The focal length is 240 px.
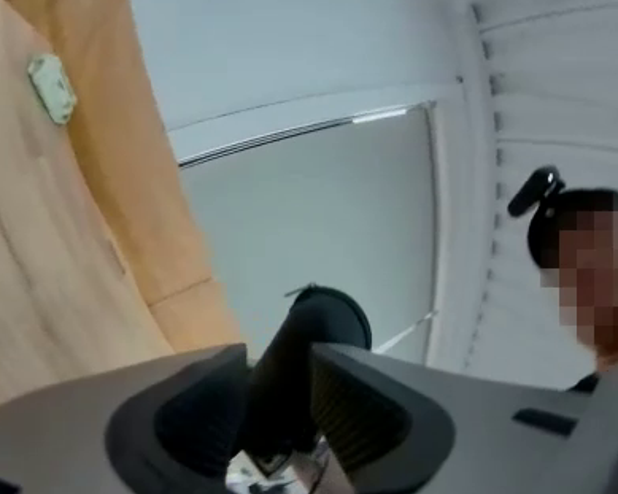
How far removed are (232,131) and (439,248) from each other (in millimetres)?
1807

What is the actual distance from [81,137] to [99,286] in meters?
0.428

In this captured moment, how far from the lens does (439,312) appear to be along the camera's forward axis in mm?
2130

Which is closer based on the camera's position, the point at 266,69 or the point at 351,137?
the point at 266,69

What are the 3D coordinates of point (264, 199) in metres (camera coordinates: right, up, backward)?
(-0.194, 0.210, -1.017)

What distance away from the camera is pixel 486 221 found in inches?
65.13

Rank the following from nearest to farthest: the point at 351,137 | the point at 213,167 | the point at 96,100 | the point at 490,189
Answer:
the point at 96,100
the point at 213,167
the point at 351,137
the point at 490,189

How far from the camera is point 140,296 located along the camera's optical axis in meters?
0.677

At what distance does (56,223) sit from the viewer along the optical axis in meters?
0.317

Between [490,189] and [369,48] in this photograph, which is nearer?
[369,48]

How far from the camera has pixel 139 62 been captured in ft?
1.530

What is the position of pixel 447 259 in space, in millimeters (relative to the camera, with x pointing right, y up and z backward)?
(1151, -117, -1884)

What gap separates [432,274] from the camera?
1994 millimetres

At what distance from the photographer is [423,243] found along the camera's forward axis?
1.775 metres

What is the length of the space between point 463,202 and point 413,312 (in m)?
0.997

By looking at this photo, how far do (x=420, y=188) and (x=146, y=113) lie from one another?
161.8 cm

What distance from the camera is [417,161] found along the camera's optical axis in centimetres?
148.2
